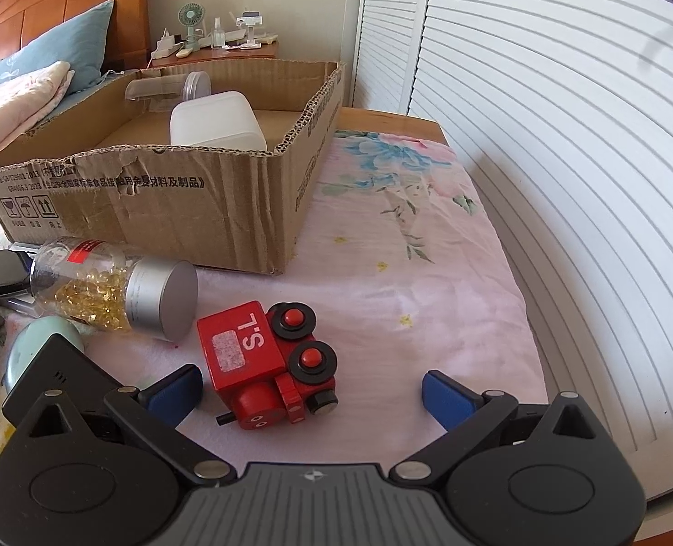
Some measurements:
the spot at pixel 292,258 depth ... 0.203 m
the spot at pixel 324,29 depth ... 1.182 m
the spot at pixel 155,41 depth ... 1.007 m
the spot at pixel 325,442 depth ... 0.131 m
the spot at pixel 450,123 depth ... 0.533 m
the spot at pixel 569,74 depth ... 0.251 m
